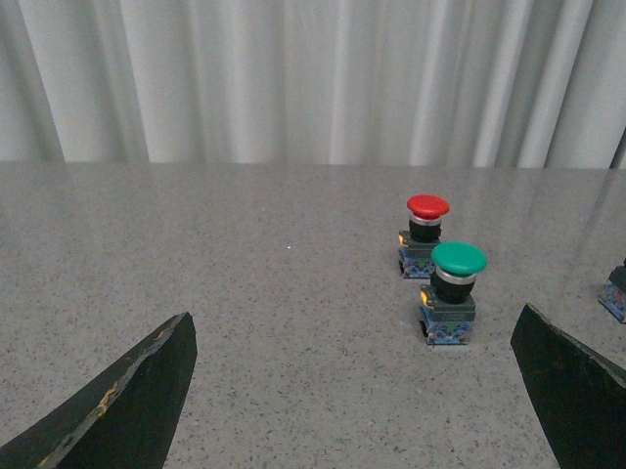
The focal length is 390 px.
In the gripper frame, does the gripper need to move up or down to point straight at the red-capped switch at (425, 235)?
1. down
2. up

1

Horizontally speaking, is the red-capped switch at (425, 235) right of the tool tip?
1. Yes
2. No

1

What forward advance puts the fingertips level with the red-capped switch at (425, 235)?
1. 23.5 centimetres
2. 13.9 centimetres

1

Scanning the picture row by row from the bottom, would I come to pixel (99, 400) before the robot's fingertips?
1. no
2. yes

2

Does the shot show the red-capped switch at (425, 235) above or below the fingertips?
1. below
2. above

2

